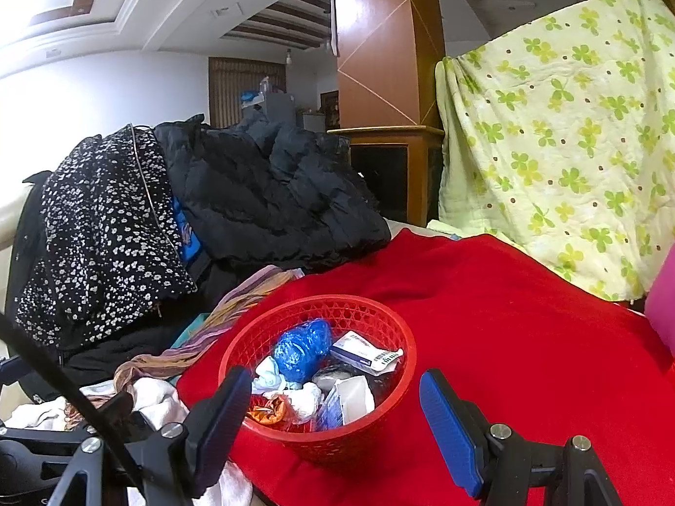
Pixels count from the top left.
Could you tell me the width of the blue plastic bag?
Answer: Around 2.4 in
What would the blue plastic bag measure tip to tip?
Answer: Around 3.8 in
Find the depth of the blue plastic bag.
Answer: Around 15.3 in
